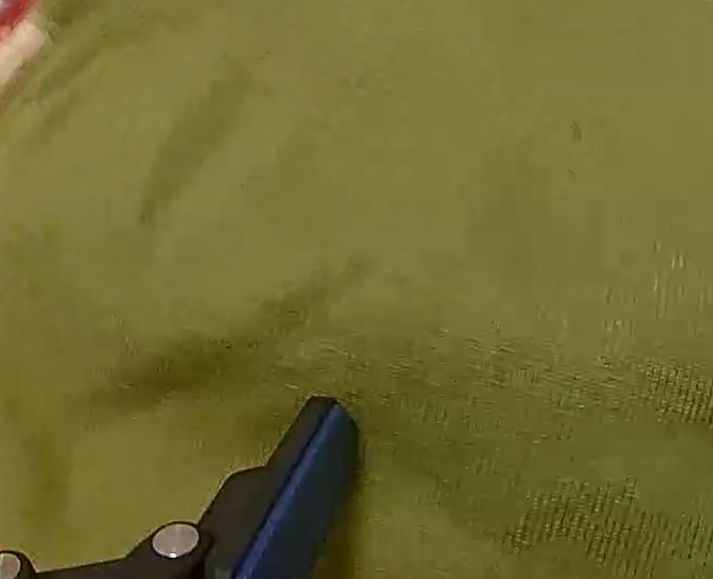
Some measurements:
Could you figure out which of the green sweater at (535, 227) and the spot at (296, 56) is farther away?
=> spot at (296, 56)
Could you tell me how far apart the spot at (465, 117) and the green sweater at (535, 227) really are, in centimetres?
=> 4.4
what's the real distance the spot at (324, 113) to the spot at (32, 50)
(in centimetres)
=> 14.8
